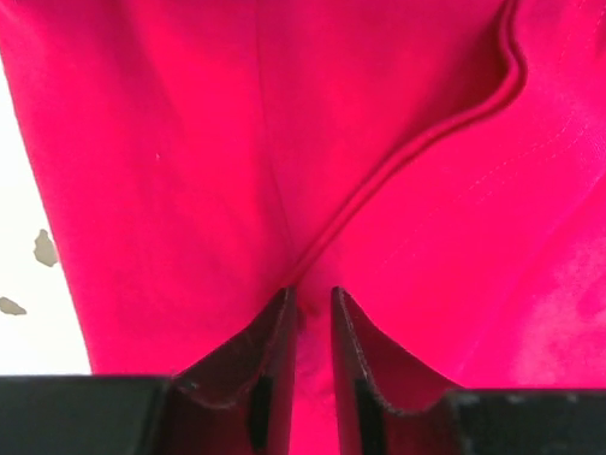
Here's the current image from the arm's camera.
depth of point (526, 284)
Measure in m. Point (526, 284) sits about 0.16 meters away.
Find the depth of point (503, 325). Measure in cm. About 17 centimeters from the camera.
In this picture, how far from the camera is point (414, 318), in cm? Approximately 16 centimeters.
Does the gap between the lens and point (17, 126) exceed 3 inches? yes
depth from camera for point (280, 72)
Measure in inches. Depth: 5 inches.
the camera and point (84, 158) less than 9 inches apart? yes
